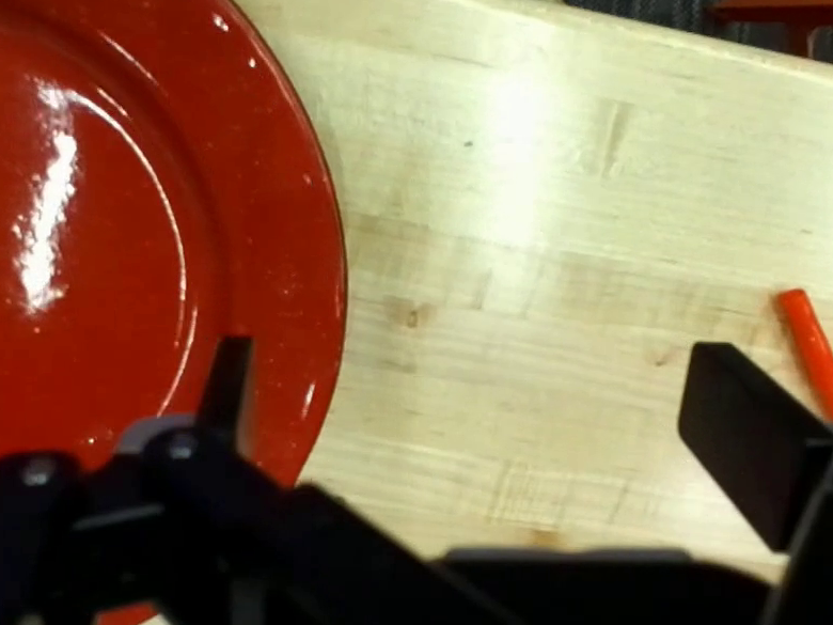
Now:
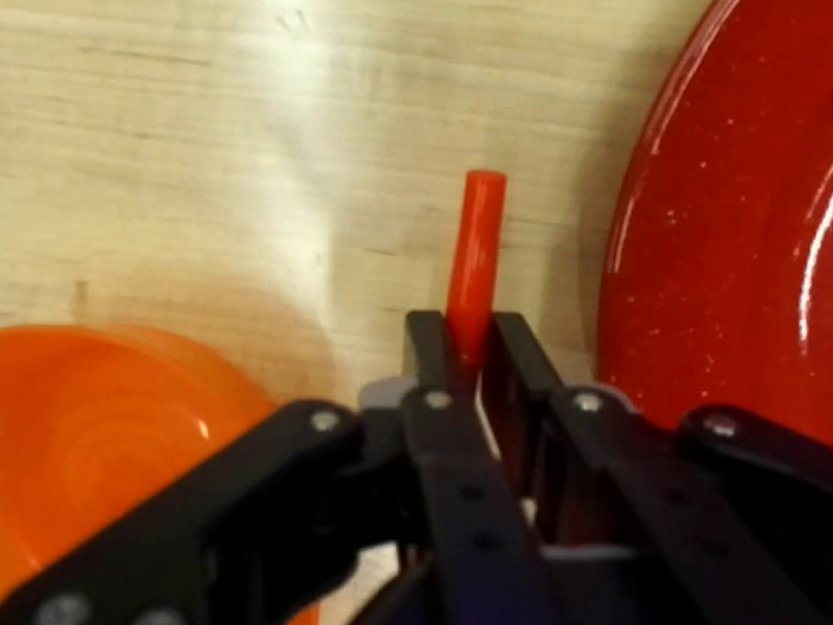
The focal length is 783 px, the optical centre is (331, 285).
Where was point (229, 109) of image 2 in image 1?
out of view
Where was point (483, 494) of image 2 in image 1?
on the gripper
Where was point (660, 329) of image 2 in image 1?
out of view
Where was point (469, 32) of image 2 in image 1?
out of view
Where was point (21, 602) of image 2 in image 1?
on the gripper
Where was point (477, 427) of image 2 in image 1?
on the gripper
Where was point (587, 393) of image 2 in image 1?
on the gripper
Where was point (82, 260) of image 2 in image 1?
out of view
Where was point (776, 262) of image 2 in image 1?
out of view
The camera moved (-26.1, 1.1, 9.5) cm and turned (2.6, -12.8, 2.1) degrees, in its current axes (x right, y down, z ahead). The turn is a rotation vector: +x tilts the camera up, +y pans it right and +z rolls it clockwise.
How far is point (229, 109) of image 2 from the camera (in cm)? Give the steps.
Same point in image 1: out of view, so can't triangulate
Depth: about 20.4 cm
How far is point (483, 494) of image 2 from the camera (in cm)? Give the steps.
Same point in image 1: it moves with the camera, so can't triangulate
Depth: about 9.5 cm
